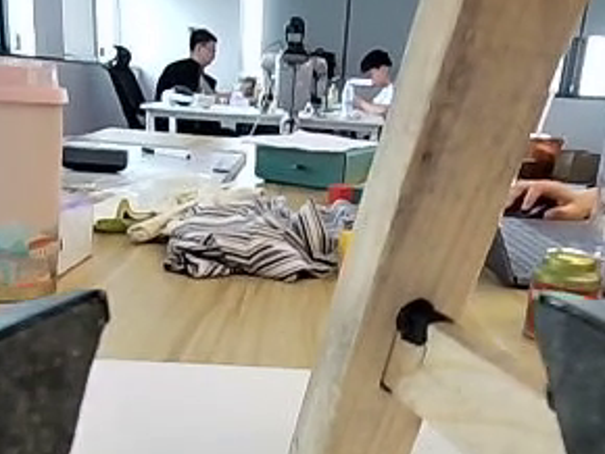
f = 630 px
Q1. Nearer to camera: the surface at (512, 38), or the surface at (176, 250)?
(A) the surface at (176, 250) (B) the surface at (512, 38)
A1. (B) the surface at (512, 38)

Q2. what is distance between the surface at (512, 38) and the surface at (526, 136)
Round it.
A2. 1 inch.

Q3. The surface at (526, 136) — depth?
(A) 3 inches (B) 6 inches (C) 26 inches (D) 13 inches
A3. (B) 6 inches

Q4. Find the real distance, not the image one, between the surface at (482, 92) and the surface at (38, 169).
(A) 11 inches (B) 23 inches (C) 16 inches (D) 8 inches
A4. (C) 16 inches

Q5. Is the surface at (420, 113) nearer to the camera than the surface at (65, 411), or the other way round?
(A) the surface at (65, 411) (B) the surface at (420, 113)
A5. (A) the surface at (65, 411)

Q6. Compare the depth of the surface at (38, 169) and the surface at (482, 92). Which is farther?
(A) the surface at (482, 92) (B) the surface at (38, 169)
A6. (B) the surface at (38, 169)

